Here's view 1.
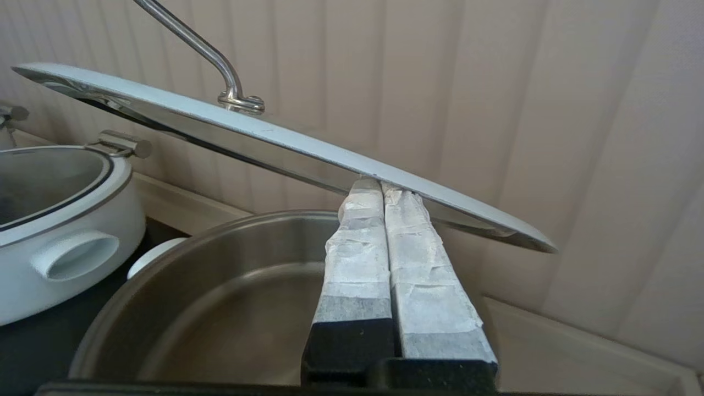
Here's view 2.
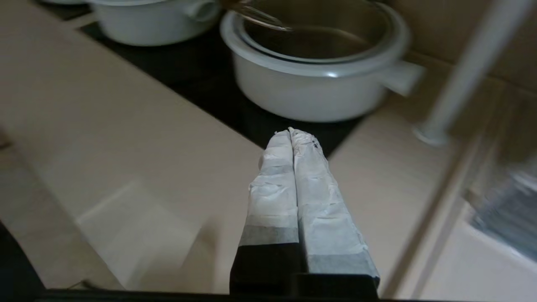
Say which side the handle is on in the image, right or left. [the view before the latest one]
left
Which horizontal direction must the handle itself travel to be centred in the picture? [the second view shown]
left
